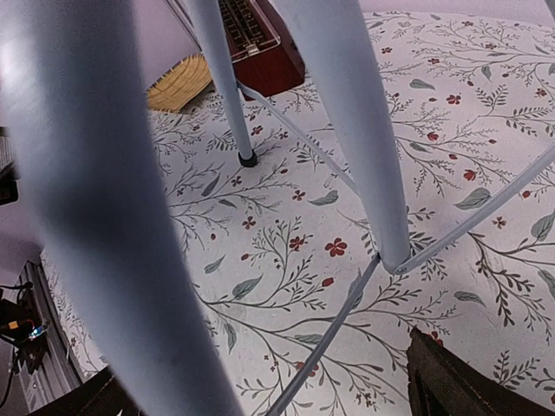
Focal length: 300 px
**Depth reading at the point at (213, 149)? A rough figure will do.**
38 centimeters

**Need the camera-distance difference: the point at (419, 298) minus the point at (342, 88). A rough figure will do.**
11 centimeters

**Kindly provide the distance between the point at (419, 298) and the point at (342, 88). A rough figure will do.**
16 centimeters

**Which would the camera see as farther away: the point at (310, 405) or the point at (168, 178)?**
The point at (168, 178)

**Looking at this photo, what's the depth of the point at (227, 271)? A rough figure will do.**
26 centimeters

**Camera distance of the point at (283, 364)? A rough figure will do.**
20 centimeters

**The point at (283, 364) is how far from the point at (310, 405)? A rough figure will do.**
4 centimeters

